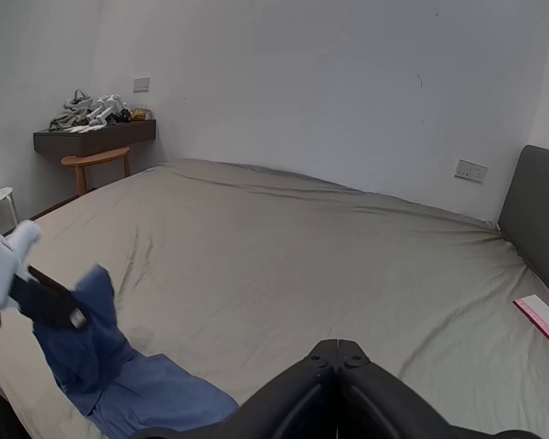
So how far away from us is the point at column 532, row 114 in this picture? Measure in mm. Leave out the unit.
834
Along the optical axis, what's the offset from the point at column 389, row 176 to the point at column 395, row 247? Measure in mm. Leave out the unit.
-461
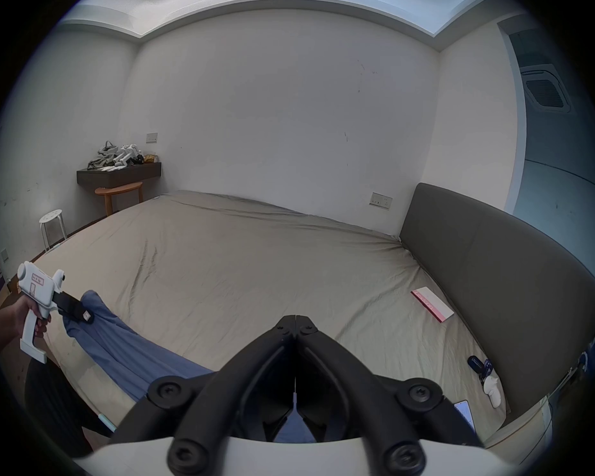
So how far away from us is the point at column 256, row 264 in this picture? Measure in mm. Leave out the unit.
688
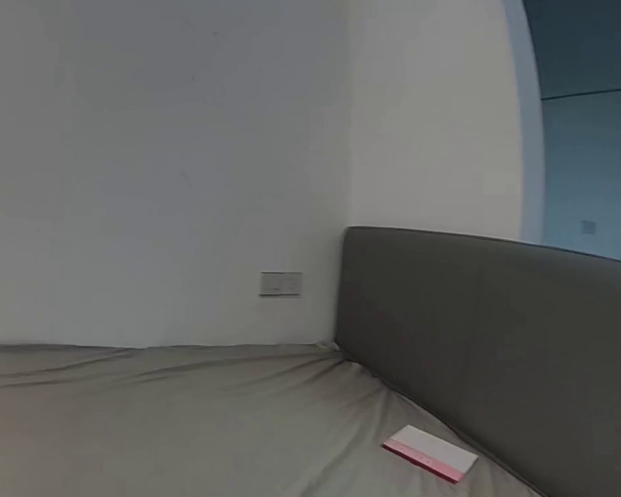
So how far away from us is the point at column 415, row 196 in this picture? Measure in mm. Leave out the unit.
1294
